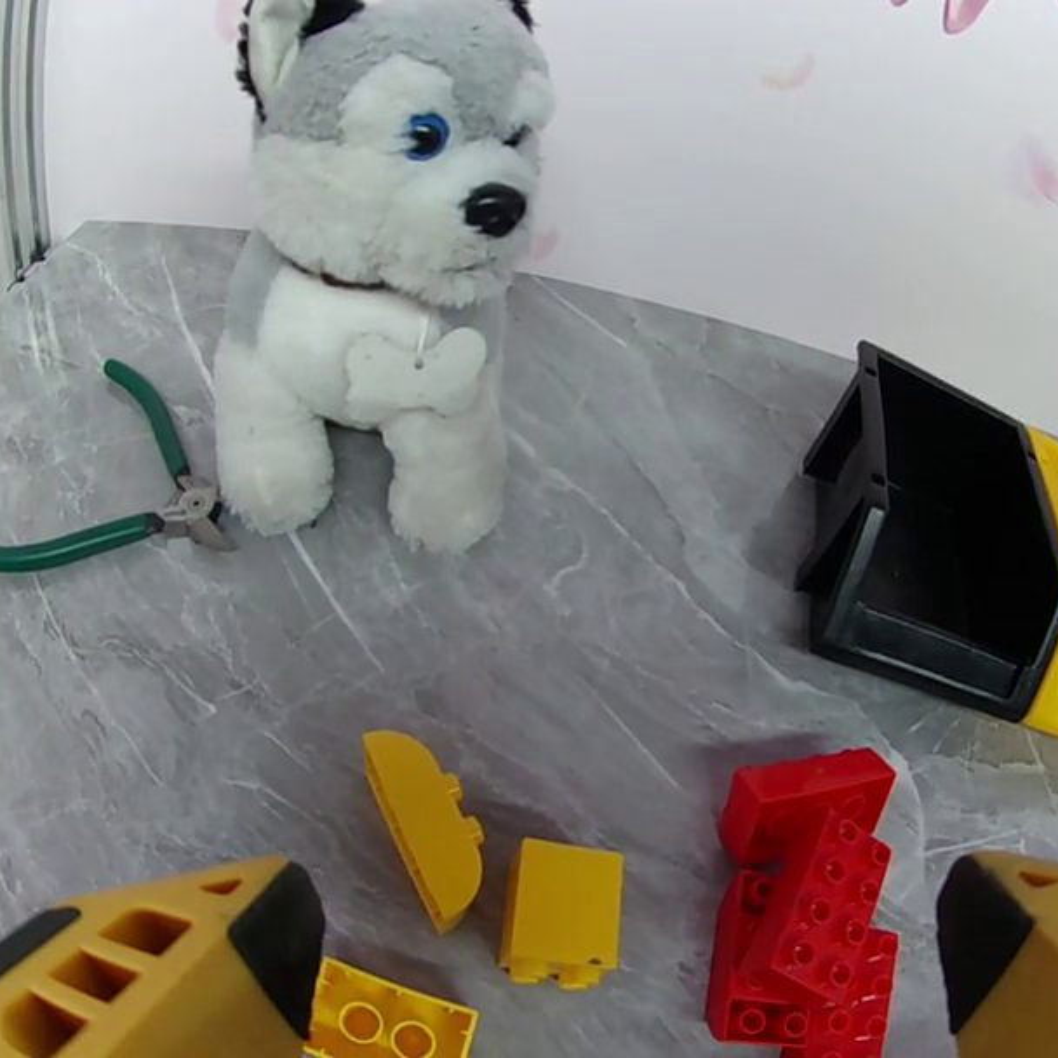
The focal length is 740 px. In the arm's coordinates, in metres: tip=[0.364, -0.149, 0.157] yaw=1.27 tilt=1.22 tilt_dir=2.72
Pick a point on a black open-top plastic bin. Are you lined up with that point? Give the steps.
Black open-top plastic bin: at (931, 575)
Spot straight below the gripper: (497, 996)
Gap right in the image ≈ 0.223 m
Gap up in the image ≈ 0.223 m
Image right, in the arm's axes = (cos(yaw), sin(yaw)) = (cos(1.27), sin(1.27)) = (0.296, 0.955)
Image up, in the arm's axes = (-sin(yaw), cos(yaw)) = (-0.955, 0.296)
Move = gap right * image right + gap up * image up = 0.223 * (0.296, 0.955) + 0.223 * (-0.955, 0.296) = (-0.147, 0.279) m
Target = tip + move = (0.364, -0.149) + (-0.147, 0.279) = (0.217, 0.130) m
Distance to move = sqrt((-0.147)^2 + 0.279^2) = 0.315 m
Lined up (within 0.02 m)? 0.315 >= 0.02, so no
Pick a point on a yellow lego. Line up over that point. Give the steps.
Yellow lego: at (564, 886)
Spot straight below the gripper: (497, 996)
Gap right in the image ≈ 0.015 m
Gap up in the image ≈ 0.034 m
Image right, in the arm's axes = (cos(yaw), sin(yaw)) = (cos(1.27), sin(1.27)) = (0.296, 0.955)
Image up, in the arm's axes = (-sin(yaw), cos(yaw)) = (-0.955, 0.296)
Move = gap right * image right + gap up * image up = 0.015 * (0.296, 0.955) + 0.034 * (-0.955, 0.296) = (-0.028, 0.024) m
Target = tip + move = (0.364, -0.149) + (-0.028, 0.024) = (0.336, -0.125) m
Distance to move = sqrt((-0.028)^2 + 0.024^2) = 0.037 m
Lined up before the move (within 0.02 m)? 0.037 >= 0.02, so no
